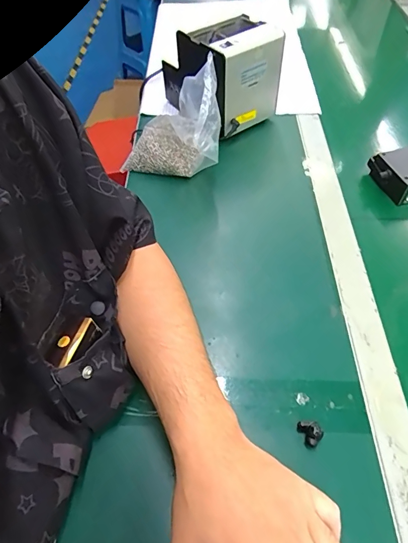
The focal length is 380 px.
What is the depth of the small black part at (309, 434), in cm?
37.5
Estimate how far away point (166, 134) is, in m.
0.510
